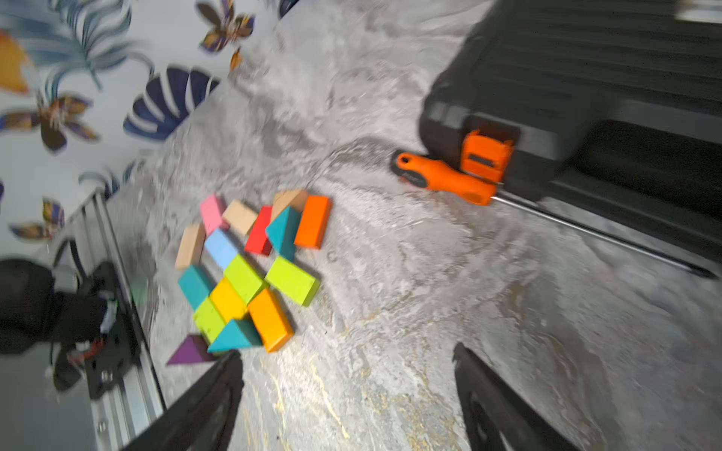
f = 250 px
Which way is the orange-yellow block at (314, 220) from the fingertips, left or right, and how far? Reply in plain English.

I'd say 0.045 metres left.

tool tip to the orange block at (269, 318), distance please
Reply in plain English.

0.203 metres, roughly.

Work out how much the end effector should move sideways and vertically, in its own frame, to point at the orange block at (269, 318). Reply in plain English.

Shift 0.088 metres left and 0.122 metres down.

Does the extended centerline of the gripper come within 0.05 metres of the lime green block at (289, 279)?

No

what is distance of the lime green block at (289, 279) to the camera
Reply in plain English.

Its depth is about 0.283 metres.

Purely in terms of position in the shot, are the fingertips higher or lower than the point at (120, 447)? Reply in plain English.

The fingertips are higher in the shot.

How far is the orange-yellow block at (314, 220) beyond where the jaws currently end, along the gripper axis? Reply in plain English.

Estimated 0.209 metres.

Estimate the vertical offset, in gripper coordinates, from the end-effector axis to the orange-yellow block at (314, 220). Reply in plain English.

Shift 0.047 metres down.

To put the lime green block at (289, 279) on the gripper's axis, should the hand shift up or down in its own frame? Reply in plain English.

Move down.

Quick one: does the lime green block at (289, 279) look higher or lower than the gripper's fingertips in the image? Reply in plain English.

In the image, the lime green block at (289, 279) appears higher than the gripper's fingertips.

